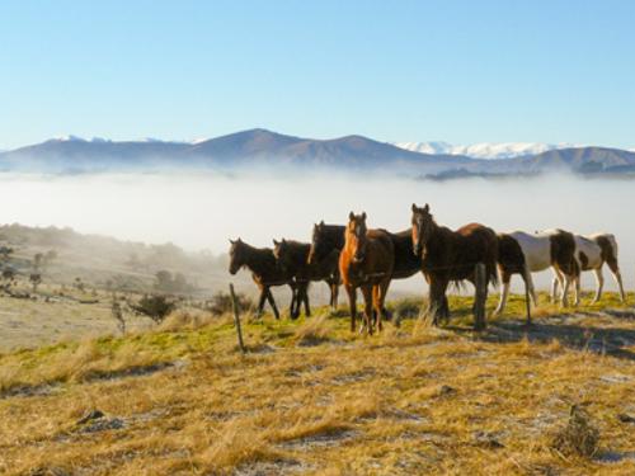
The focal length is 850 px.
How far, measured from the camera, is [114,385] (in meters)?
14.2

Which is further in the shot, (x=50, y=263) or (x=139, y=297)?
(x=50, y=263)

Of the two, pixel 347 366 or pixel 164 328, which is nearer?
pixel 347 366

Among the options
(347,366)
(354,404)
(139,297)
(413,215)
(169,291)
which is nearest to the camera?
(354,404)

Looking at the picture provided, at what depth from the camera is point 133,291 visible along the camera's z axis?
70609 mm

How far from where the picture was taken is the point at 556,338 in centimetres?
1741

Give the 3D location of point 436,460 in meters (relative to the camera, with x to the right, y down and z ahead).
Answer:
(1.26, 2.36, 8.96)

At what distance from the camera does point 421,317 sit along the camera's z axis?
1860cm

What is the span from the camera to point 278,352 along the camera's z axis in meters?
16.9

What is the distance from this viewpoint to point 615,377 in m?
13.3

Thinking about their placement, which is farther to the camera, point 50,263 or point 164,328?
point 50,263

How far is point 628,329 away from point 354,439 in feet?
36.5

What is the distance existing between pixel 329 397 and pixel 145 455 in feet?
11.4

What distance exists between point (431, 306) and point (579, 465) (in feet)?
35.4

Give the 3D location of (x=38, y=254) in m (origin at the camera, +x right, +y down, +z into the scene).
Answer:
(-25.04, 1.50, 79.67)

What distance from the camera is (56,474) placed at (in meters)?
8.76

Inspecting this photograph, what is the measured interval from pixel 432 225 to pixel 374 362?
5098 millimetres

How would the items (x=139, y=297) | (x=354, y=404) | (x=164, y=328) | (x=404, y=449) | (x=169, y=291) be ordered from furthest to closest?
(x=169, y=291) > (x=139, y=297) > (x=164, y=328) > (x=354, y=404) > (x=404, y=449)

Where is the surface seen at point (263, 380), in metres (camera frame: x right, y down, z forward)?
(-0.84, 2.24, 13.53)

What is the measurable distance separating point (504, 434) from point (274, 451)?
108 inches

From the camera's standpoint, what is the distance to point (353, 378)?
13.6m

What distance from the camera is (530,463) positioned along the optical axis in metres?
8.81

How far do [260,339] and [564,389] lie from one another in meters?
7.88
